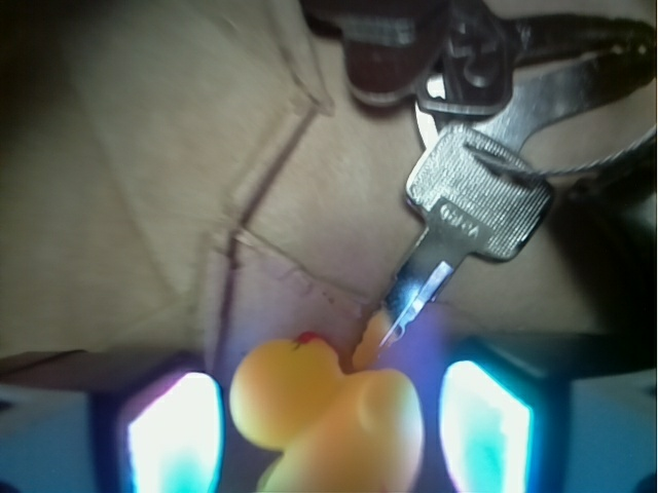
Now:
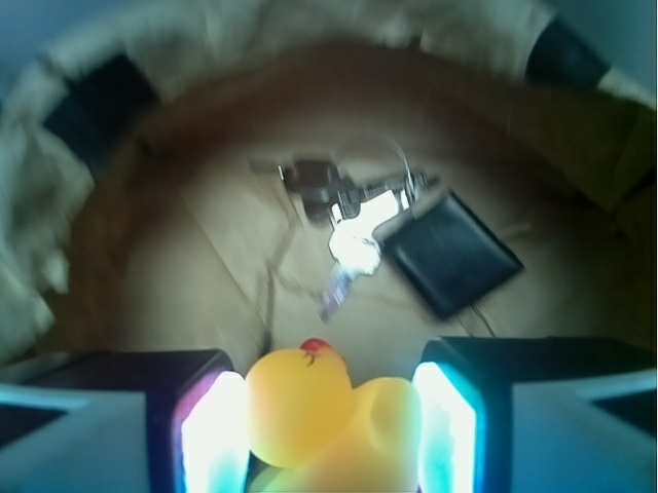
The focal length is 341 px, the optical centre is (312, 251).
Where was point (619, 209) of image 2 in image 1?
out of view
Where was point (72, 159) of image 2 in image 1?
out of view
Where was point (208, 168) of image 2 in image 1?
out of view
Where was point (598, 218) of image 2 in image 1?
out of view
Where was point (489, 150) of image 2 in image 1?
out of view
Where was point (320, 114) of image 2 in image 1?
out of view
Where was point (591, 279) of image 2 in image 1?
out of view
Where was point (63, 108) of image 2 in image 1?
out of view
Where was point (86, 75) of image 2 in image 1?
out of view
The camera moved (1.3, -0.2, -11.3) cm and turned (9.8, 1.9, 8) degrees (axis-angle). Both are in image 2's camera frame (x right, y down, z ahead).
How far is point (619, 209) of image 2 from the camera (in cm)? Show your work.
In image 1: out of view, so can't triangulate
Estimated depth ≈ 11.4 cm
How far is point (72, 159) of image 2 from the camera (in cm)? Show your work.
In image 1: out of view, so can't triangulate
Estimated depth ≈ 11.3 cm
